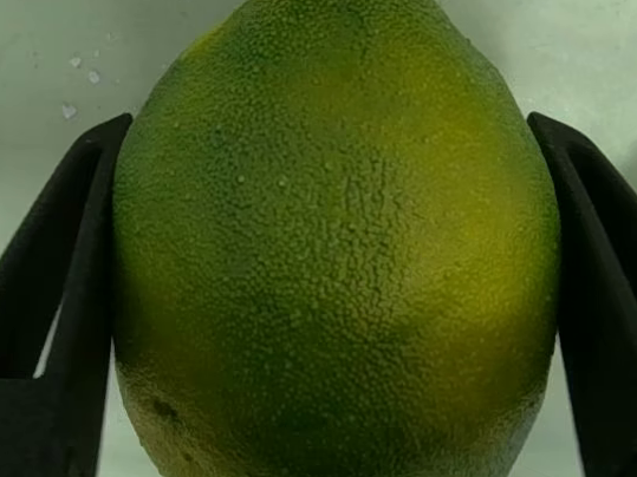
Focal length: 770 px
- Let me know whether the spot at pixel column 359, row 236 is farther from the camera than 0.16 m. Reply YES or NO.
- NO.
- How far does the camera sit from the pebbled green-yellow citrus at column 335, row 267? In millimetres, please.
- Approximately 84 mm.
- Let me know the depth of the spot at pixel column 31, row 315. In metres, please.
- Approximately 0.091 m.
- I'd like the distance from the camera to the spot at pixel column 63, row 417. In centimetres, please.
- Approximately 7.6 cm.
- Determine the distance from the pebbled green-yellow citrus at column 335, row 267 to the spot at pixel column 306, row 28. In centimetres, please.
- Approximately 2.9 cm.
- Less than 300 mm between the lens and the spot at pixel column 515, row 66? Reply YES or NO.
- YES.
